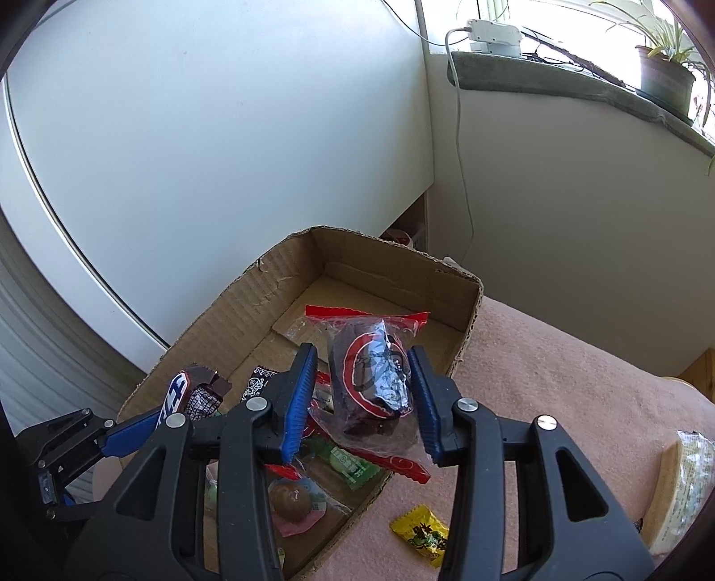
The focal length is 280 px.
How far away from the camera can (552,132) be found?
351 mm

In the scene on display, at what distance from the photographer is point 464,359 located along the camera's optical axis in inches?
7.78

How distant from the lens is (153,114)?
6.14 inches

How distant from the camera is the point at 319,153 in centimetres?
33.3

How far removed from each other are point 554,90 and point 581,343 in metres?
0.43

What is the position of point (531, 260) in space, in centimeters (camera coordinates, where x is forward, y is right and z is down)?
(54.5, 39.9, -5.1)

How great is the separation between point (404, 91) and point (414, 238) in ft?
1.28

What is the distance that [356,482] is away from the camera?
0.472ft

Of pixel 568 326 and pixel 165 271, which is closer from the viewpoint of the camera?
pixel 165 271

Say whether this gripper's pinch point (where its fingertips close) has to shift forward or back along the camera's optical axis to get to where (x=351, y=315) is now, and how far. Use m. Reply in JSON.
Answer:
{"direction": "back", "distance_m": 0.018}

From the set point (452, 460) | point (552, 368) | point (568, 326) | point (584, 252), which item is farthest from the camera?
point (568, 326)

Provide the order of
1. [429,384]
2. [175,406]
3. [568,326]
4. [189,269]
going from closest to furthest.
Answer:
[429,384] → [175,406] → [189,269] → [568,326]

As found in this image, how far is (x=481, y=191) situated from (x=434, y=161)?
0.13m

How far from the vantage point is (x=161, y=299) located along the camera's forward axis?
231 millimetres

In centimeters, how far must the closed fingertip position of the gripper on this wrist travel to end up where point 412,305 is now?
11.1

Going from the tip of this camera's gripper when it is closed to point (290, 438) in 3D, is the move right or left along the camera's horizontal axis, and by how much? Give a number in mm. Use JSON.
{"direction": "left", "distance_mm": 20}

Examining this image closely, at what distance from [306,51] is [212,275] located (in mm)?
289

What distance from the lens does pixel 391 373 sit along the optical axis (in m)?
0.09

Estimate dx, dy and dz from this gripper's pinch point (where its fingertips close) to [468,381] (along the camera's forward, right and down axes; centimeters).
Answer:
(5.4, 8.0, 3.7)

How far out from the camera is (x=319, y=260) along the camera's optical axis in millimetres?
270

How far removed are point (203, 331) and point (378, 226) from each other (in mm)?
382

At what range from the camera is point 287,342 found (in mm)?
232

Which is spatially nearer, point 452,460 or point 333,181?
point 452,460

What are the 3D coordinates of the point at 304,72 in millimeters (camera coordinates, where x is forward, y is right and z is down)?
(256, -64, -251)

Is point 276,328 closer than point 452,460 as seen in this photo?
No

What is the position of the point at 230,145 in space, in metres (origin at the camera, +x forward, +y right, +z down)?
(0.234, -0.130, -0.139)

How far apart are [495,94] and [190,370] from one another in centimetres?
58.7
